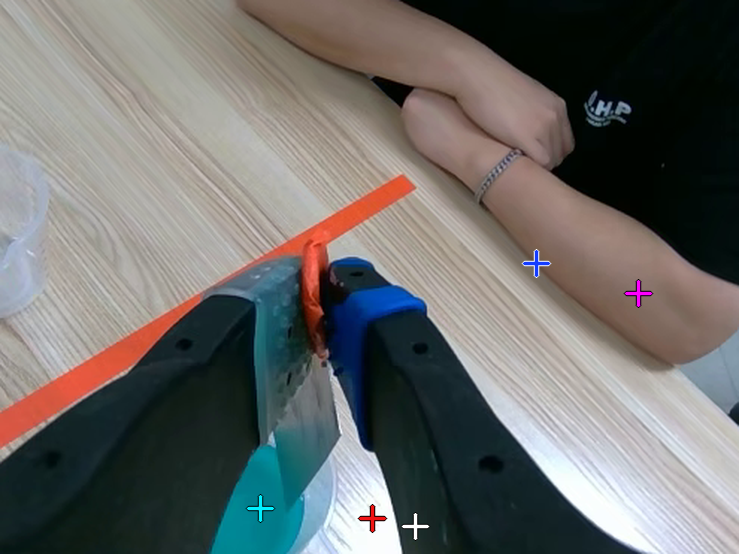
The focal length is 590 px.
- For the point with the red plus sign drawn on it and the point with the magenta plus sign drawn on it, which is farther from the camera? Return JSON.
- {"estimate": "point with the magenta plus sign drawn on it"}
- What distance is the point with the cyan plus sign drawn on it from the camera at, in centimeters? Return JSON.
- {"estimate_cm": 36.2}
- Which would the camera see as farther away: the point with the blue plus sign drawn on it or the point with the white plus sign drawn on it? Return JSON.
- {"estimate": "point with the blue plus sign drawn on it"}
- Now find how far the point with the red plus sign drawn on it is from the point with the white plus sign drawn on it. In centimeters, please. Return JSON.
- {"estimate_cm": 33.2}
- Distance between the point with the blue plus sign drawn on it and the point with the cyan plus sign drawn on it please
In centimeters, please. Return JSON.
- {"estimate_cm": 31.2}
